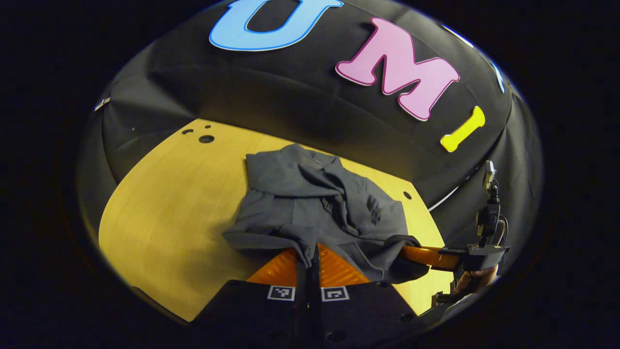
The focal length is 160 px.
Prompt: Find the depth of the spot at pixel <390, 208>. Give it in centimeters. Round it.
Response: Roughly 43 centimeters from the viewpoint.

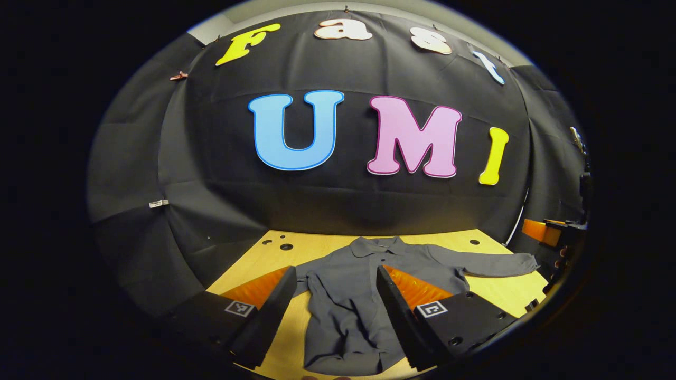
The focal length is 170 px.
Prompt: Find the depth of the shirt seen at <348, 295>. Give it in centimeters. Round it.
Response: Roughly 35 centimeters from the viewpoint.

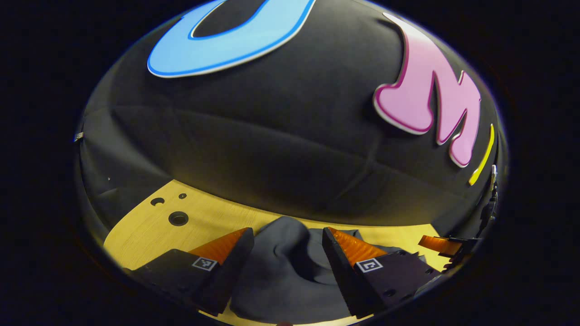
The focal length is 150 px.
Prompt: Find the depth of the rumpled grey fabric garment seen at <290, 271>. Give it in centimeters. Round it.
Response: Roughly 20 centimeters from the viewpoint.

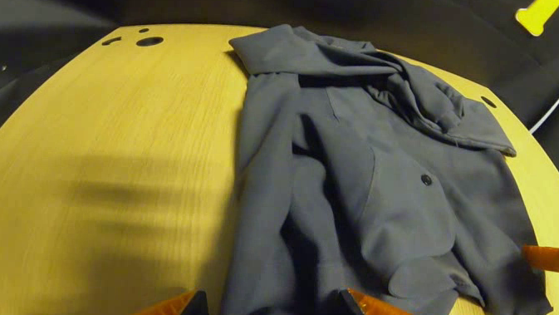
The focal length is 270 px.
Prompt: Find the depth of the grey short-sleeved shirt seen at <374, 206>. Give it in centimeters. Round it.
Response: Roughly 19 centimeters from the viewpoint.

